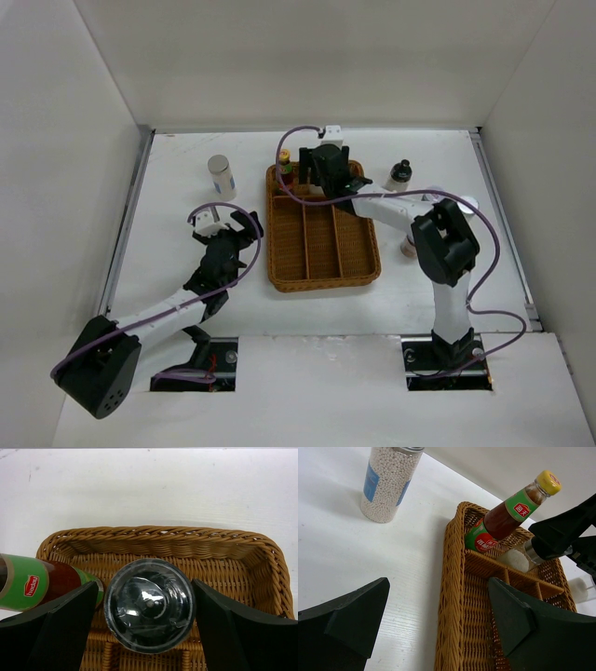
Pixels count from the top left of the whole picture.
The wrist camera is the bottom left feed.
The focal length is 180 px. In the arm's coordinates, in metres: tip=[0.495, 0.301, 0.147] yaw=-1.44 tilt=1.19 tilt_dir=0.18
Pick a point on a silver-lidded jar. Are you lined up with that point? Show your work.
Silver-lidded jar: at (149, 606)
Where the gripper would land if lowered straight down: (143, 584)
Offset right in the picture ≈ 0.008 m
Offset up in the picture ≈ -0.019 m
Picture right, in the arm's axes = (cos(yaw), sin(yaw)) = (cos(-1.44), sin(-1.44)) = (0.130, -0.991)
Picture up, in the arm's axes = (-sin(yaw), cos(yaw)) = (0.991, 0.130)
Move = offset right × picture right + offset up × picture up = 0.008 × (0.130, -0.991) + (-0.019) × (0.991, 0.130) = (-0.018, -0.010) m
Goal = tip + move = (0.495, 0.301) + (-0.018, -0.010) = (0.477, 0.291) m
Distance to move = √((-0.018)² + (-0.010)²) = 0.021 m
Lined up (within 0.02 m)? 0.021 ≥ 0.02, so no
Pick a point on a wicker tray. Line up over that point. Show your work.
Wicker tray: at (154, 537)
Where the gripper would land if lowered straight down: (143, 584)
Offset right in the picture ≈ 0.005 m
Offset up in the picture ≈ 0.066 m
Picture right, in the arm's axes = (cos(yaw), sin(yaw)) = (cos(-1.44), sin(-1.44)) = (0.130, -0.991)
Picture up, in the arm's axes = (-sin(yaw), cos(yaw)) = (0.991, 0.130)
Move = offset right × picture right + offset up × picture up = 0.005 × (0.130, -0.991) + 0.066 × (0.991, 0.130) = (0.066, 0.004) m
Goal = tip + move = (0.495, 0.301) + (0.066, 0.004) = (0.561, 0.305) m
Distance to move = √(0.066² + 0.004²) = 0.066 m
Lined up before the move (within 0.02 m)? 0.066 ≥ 0.02, so no
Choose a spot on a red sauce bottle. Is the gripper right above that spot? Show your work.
Red sauce bottle: at (37, 585)
Where the gripper would land if lowered straight down: (143, 584)
Offset right in the picture ≈ -0.072 m
Offset up in the picture ≈ -0.004 m
Picture right, in the arm's axes = (cos(yaw), sin(yaw)) = (cos(-1.44), sin(-1.44)) = (0.130, -0.991)
Picture up, in the arm's axes = (-sin(yaw), cos(yaw)) = (0.991, 0.130)
Move = offset right × picture right + offset up × picture up = -0.072 × (0.130, -0.991) + (-0.004) × (0.991, 0.130) = (-0.013, 0.071) m
Goal = tip + move = (0.495, 0.301) + (-0.013, 0.071) = (0.482, 0.372) m
Distance to move = √((-0.013)² + 0.071²) = 0.072 m
Lined up (within 0.02 m)? 0.072 ≥ 0.02, so no
